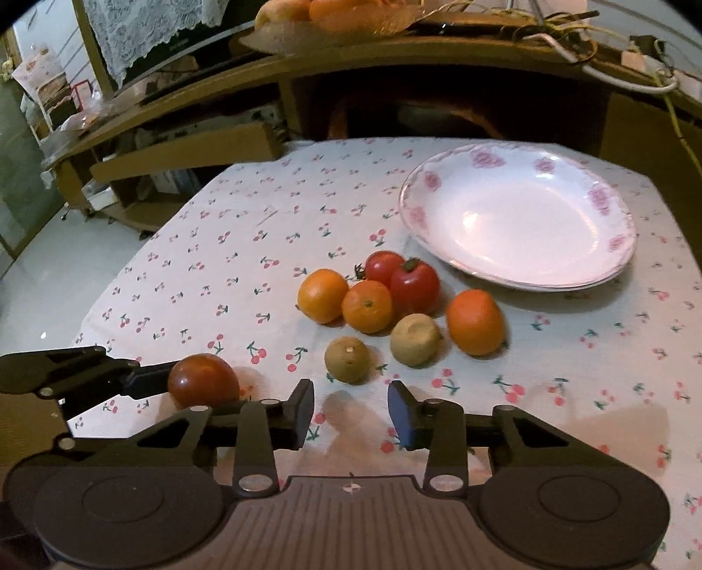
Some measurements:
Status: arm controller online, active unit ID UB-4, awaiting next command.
[request] Let me know the depth of the spot at pixel <494, 292>. (Unit: millimetres)
[reply] around 198 mm
[request] camera distance: the brownish-green fruit at <346, 359> less than the spot at pixel <340, 48>? Answer yes or no.
[reply] yes
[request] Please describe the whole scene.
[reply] A black gripper reaches over a table covered in a white cloth with a small red cherry pattern. Several small round fruits in orange, red and brownish-green are grouped near the middle, with a white plate with pink flowers behind them. In the background there is a wooden shelf unit with a bowl of fruit and some cables on top.
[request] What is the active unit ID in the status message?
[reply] The active unit ID is UB-4.
[request] Looking at this photo, what's the depth of the spot at pixel <118, 81> in millimetres?
[reply] around 591 mm
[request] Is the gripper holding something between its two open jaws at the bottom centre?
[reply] No, the space between those jaws is empty.
[request] Compare the spot at pixel <304, 369> with the spot at pixel <507, 231>: which one is closer to the camera?
[reply] the spot at pixel <304, 369>
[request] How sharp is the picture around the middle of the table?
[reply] Fairly clear, slightly soft.
